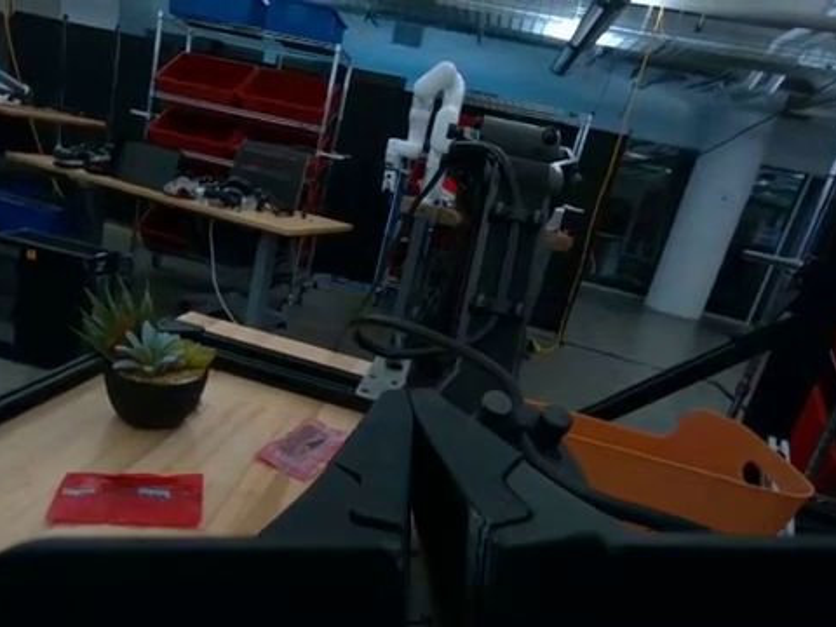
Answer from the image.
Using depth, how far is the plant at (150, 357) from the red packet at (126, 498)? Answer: 12.9 cm
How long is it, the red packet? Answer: 11.3 cm
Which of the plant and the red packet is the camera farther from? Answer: the plant
